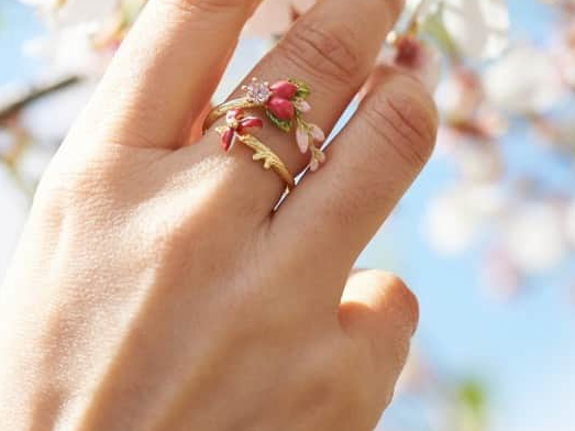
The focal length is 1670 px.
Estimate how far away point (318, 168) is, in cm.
29.6
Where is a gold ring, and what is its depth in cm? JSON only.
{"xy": [278, 113], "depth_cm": 29.3}
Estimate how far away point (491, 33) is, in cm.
32.9
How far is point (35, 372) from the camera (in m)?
0.28
